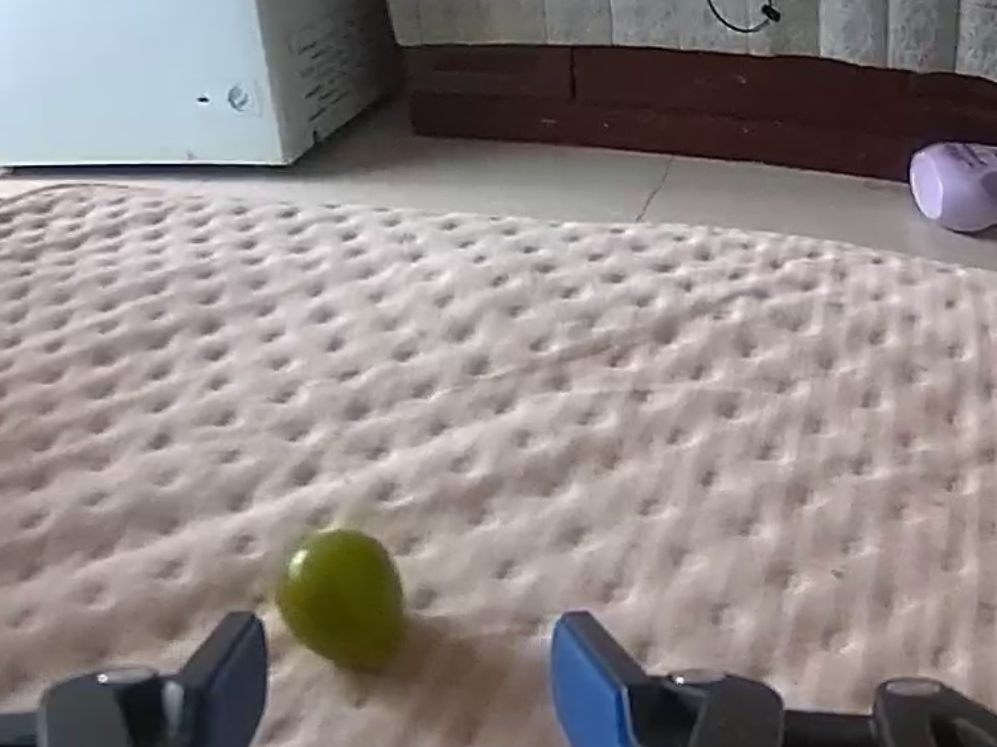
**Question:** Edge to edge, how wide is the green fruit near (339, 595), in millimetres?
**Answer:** 28 millimetres.

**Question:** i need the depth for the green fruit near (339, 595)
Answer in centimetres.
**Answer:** 19.9 centimetres.

